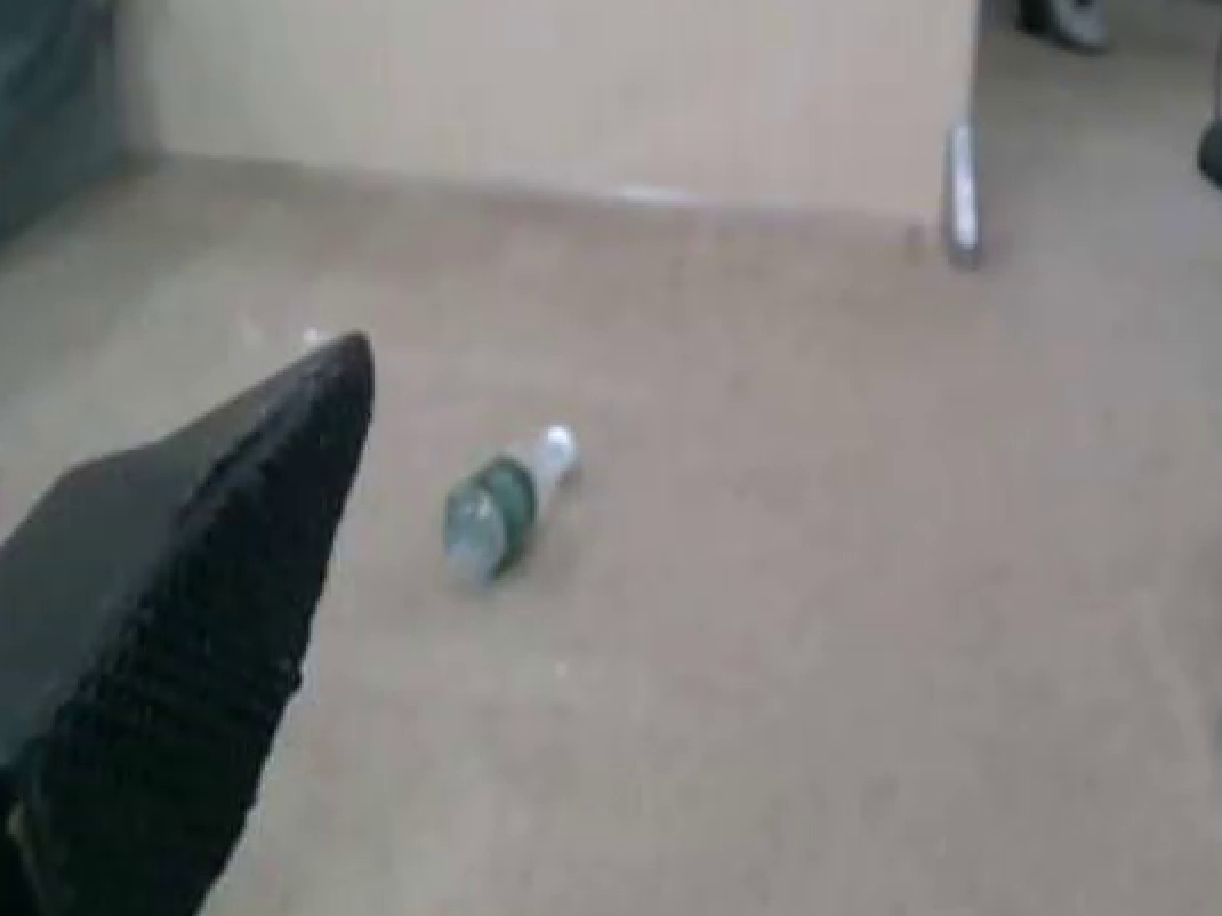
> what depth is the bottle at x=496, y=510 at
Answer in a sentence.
In camera coordinates, the bottle at x=496, y=510 has a depth of 91.6 centimeters.
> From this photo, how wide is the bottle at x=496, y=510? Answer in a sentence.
In reality, the bottle at x=496, y=510 is 7.3 centimeters wide.
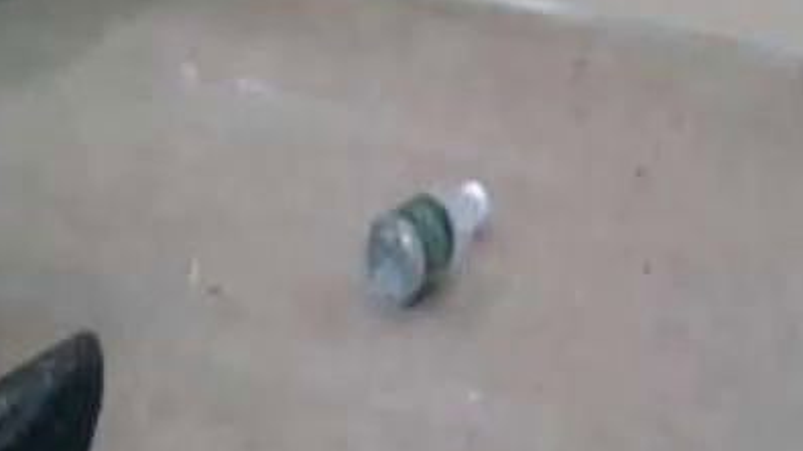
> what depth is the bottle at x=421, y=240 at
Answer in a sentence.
In camera coordinates, the bottle at x=421, y=240 has a depth of 84.7 centimeters.
